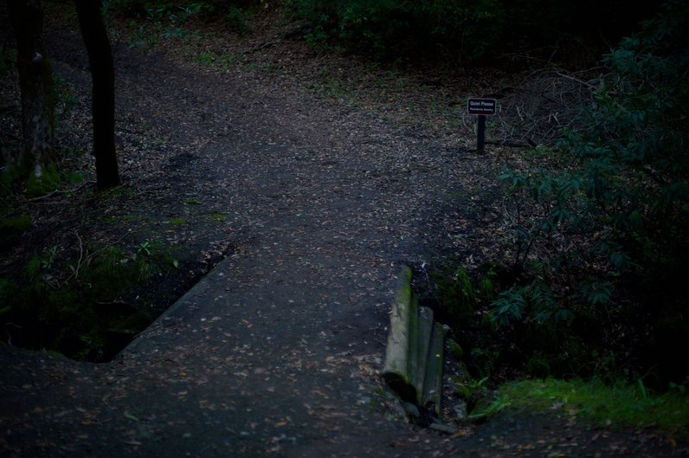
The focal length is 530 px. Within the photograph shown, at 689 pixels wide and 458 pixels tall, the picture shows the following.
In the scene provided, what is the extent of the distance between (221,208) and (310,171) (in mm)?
2064

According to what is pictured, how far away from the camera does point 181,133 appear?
38.3 feet

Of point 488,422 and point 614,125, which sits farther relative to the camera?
point 614,125

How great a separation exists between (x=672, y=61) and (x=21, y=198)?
9.67 metres

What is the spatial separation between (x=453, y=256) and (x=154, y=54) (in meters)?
13.5

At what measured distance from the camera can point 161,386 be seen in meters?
4.52

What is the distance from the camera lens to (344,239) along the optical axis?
7.41 meters

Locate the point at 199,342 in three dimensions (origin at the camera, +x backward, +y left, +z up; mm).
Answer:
(-5324, 1444, -1129)

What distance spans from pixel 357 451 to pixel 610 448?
5.63 feet

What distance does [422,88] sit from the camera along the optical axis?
46.3 feet

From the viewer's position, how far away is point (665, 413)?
12.5 ft

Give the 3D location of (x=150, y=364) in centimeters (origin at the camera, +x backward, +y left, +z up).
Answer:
(-497, 181, -126)

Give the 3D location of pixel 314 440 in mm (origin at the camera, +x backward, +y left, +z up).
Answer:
(-3939, 220, -1557)

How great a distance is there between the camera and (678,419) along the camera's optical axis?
3.66 m

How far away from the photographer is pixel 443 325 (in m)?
6.49

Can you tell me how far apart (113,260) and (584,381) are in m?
5.86

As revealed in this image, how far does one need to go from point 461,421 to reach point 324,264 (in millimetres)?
2669

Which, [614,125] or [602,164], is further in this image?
[614,125]

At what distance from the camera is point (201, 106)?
1321 centimetres

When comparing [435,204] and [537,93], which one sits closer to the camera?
[435,204]

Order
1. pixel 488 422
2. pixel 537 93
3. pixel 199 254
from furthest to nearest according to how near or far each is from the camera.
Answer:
pixel 537 93 > pixel 199 254 > pixel 488 422

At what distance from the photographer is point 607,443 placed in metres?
3.64

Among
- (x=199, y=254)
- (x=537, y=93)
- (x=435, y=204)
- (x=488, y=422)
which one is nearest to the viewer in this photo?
(x=488, y=422)
